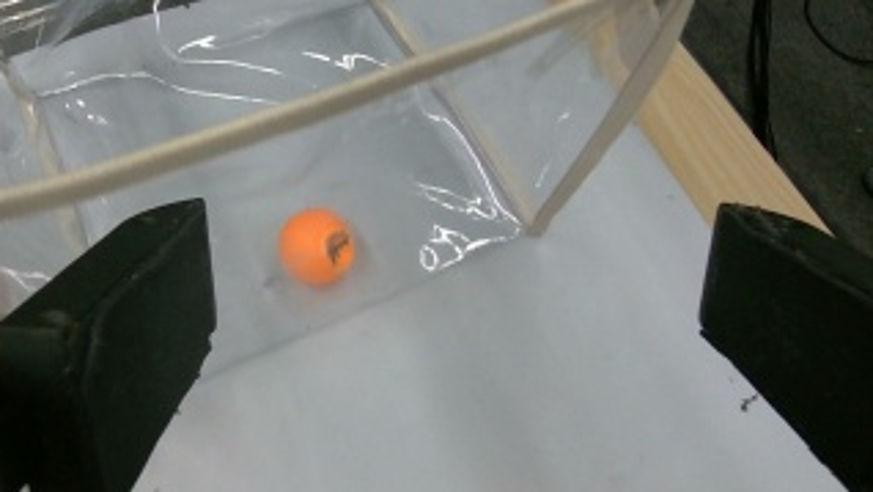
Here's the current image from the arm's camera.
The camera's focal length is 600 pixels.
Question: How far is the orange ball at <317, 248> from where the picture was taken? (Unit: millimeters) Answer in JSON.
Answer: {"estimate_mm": 321}

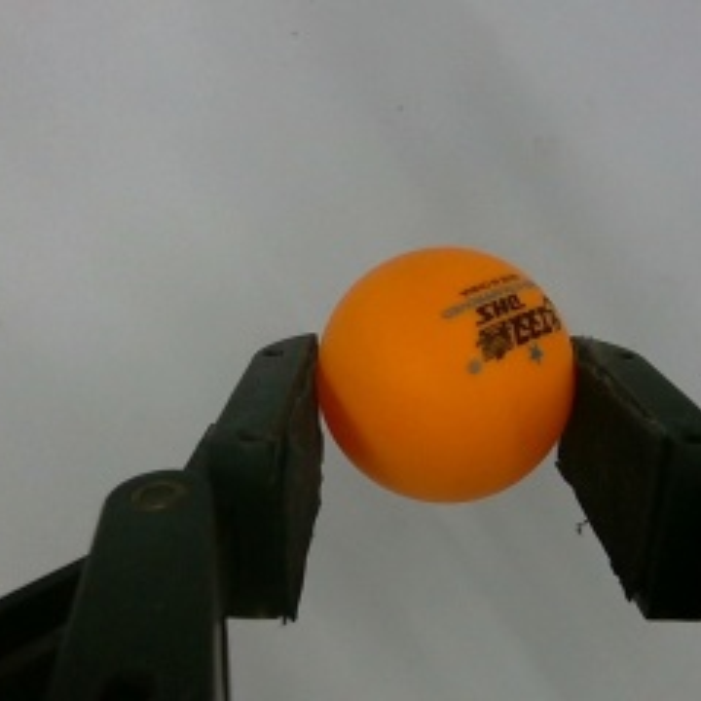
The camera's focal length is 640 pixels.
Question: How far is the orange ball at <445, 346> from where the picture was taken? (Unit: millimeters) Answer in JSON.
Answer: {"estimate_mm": 73}

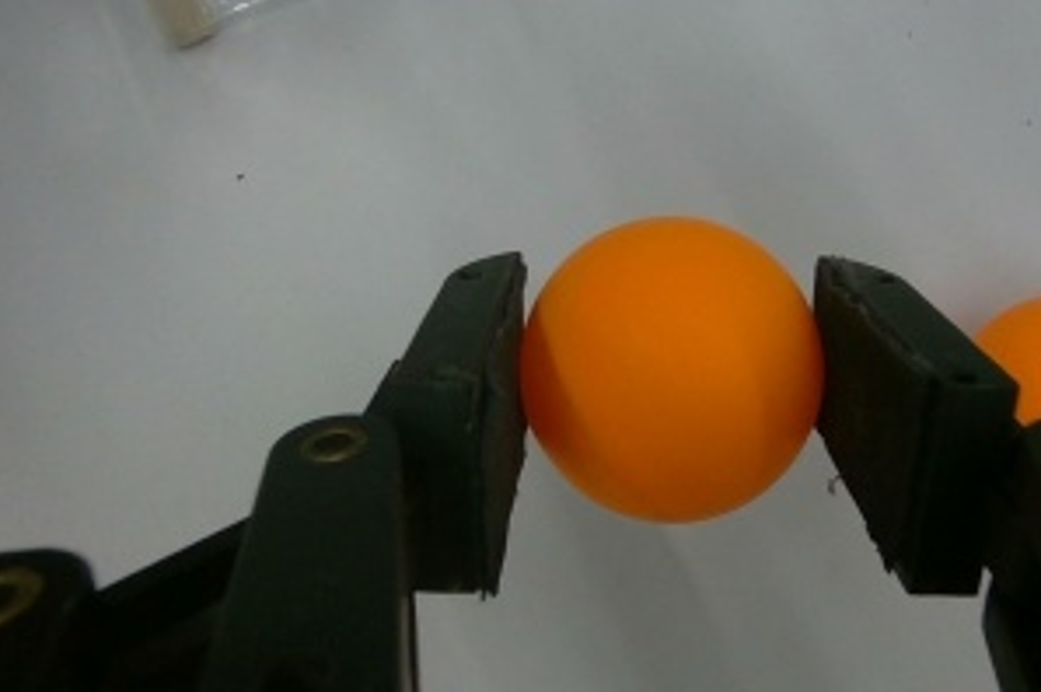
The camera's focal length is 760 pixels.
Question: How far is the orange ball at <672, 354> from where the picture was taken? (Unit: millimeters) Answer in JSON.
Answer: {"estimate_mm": 78}

